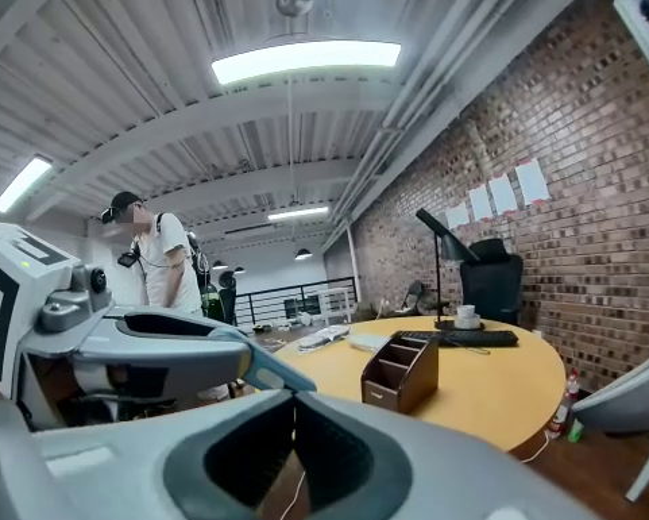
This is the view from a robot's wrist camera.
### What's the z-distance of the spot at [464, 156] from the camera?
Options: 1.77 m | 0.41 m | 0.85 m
1.77 m

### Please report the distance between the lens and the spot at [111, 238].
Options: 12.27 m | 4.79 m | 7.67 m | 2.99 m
2.99 m

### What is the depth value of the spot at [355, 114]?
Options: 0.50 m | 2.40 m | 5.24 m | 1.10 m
2.40 m

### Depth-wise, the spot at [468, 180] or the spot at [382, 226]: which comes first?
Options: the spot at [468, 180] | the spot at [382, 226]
the spot at [468, 180]

